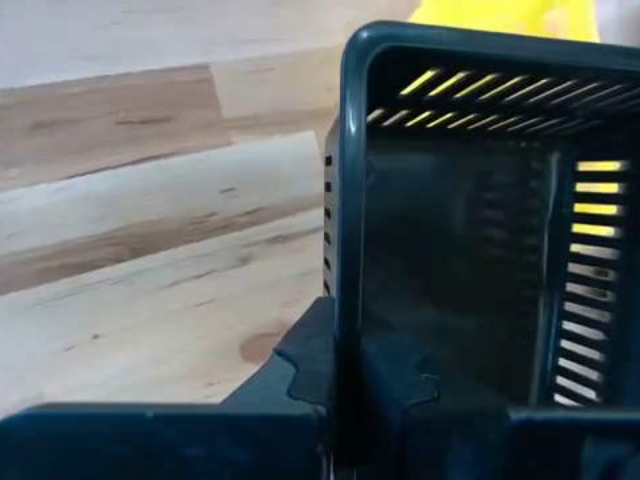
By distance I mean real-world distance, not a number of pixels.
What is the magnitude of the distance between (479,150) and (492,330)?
0.248 feet

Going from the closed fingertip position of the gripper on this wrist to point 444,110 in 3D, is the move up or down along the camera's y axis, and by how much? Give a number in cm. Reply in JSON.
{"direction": "up", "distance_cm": 6.1}

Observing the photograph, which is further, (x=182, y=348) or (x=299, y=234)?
(x=299, y=234)

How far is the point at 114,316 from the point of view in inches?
8.17

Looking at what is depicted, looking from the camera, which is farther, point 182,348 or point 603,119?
point 182,348

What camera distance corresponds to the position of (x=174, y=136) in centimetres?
21.7

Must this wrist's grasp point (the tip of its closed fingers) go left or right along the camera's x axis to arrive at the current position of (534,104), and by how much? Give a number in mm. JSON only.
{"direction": "right", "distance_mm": 58}

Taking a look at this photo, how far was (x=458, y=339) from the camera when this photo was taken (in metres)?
0.18

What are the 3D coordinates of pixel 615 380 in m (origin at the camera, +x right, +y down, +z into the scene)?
(0.116, 0.055, 0.172)

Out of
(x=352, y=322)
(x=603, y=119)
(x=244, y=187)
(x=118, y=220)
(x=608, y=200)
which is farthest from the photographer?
(x=244, y=187)

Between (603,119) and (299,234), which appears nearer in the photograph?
(603,119)

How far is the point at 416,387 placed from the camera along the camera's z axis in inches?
2.49

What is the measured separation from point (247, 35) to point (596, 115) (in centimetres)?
17.2

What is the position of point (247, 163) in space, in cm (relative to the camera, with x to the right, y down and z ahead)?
(-4.0, -4.1, 23.3)

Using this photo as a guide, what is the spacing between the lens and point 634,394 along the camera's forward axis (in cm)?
16.6

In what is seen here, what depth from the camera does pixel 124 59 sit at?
0.681 ft

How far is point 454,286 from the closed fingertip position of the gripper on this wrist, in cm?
8.5

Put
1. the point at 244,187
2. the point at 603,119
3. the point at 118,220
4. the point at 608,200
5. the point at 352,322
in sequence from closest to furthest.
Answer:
the point at 352,322 → the point at 603,119 → the point at 608,200 → the point at 118,220 → the point at 244,187

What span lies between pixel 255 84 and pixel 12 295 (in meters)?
0.16

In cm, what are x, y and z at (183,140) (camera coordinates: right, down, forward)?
(-7.0, -5.1, 21.9)

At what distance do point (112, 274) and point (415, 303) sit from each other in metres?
0.14

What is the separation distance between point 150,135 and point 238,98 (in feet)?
0.17

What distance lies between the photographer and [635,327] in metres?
0.17

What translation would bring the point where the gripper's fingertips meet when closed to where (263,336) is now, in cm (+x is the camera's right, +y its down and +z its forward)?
(-3.8, 3.3, 12.8)

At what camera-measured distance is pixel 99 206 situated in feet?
0.67

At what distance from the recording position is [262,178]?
236mm

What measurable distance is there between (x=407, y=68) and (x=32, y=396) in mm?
212
